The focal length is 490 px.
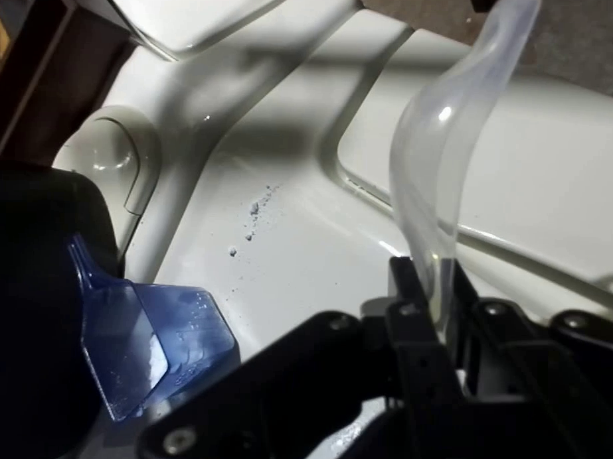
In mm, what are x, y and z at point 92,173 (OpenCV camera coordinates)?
(-189, -50, 448)

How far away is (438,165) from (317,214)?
0.165m

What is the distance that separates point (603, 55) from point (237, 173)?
1054 mm

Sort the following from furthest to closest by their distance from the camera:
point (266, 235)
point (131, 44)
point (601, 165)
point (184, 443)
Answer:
point (131, 44), point (266, 235), point (601, 165), point (184, 443)

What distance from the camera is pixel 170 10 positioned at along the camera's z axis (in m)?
0.437

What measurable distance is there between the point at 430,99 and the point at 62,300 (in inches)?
13.68

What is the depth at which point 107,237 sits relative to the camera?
16.73 inches

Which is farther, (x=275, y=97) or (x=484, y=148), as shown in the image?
(x=275, y=97)

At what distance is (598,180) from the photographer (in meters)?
0.255

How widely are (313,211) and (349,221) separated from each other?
0.028 m

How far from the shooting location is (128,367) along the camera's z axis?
1.103ft

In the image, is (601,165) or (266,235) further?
(266,235)

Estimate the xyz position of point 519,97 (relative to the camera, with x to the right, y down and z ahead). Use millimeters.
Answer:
(133, -82, 295)

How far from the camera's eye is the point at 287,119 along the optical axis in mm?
360

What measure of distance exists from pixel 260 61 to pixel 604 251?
11.05 inches

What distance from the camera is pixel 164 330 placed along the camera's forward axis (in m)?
0.299

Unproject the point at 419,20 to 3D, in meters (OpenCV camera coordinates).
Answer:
(0.324, -0.600, 1.379)

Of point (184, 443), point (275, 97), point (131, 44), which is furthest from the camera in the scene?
point (131, 44)

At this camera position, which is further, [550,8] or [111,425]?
[550,8]

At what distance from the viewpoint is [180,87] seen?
41.1 cm

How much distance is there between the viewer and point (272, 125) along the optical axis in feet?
1.189

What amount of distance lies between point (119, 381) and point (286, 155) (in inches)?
7.39

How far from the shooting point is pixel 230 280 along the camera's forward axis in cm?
35.3
